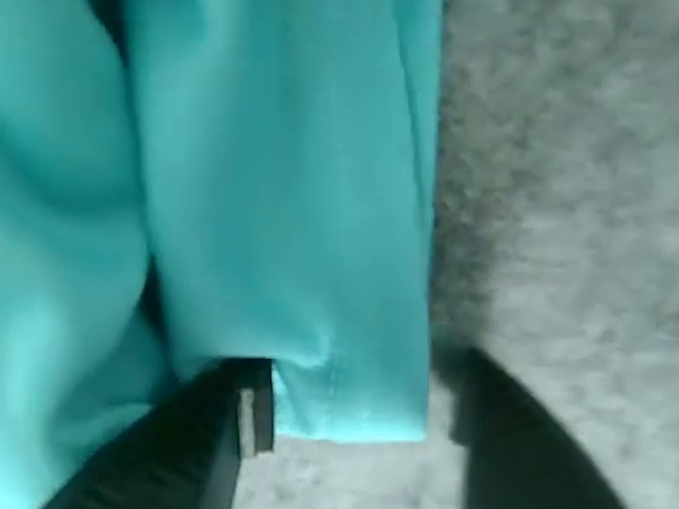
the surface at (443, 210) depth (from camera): 11.3 centimetres
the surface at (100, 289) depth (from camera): 9.4 centimetres
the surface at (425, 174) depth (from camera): 10.7 centimetres
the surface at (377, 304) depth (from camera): 10.8 centimetres
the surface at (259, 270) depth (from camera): 10.4 centimetres
